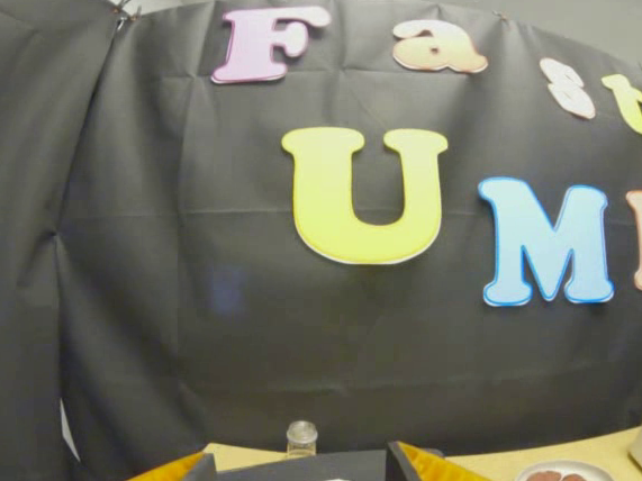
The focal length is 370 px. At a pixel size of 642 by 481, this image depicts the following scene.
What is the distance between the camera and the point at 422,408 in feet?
2.20

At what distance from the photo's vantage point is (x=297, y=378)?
682 millimetres

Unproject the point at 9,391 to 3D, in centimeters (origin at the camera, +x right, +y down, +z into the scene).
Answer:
(-64.7, 32.9, 46.6)

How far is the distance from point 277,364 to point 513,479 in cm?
56.1

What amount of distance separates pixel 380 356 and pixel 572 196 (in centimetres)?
66.3

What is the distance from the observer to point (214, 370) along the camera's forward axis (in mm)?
681

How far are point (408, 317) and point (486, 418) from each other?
13.56 inches

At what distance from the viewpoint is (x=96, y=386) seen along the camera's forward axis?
664mm

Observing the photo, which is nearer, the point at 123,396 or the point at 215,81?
the point at 123,396

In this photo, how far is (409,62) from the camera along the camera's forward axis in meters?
0.81

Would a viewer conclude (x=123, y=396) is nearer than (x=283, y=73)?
Yes

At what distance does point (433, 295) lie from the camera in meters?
0.71

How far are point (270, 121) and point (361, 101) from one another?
0.21 meters

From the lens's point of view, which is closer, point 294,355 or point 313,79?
point 294,355

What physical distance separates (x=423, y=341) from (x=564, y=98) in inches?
34.85

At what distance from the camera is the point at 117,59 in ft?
2.63

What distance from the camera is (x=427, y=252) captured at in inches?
28.29

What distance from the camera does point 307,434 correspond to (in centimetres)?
41.8

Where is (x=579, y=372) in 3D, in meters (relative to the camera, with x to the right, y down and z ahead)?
(0.660, 0.347, 0.671)

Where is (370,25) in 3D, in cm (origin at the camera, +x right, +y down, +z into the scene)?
(14.5, -69.9, 84.1)

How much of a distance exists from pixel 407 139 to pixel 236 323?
571 mm
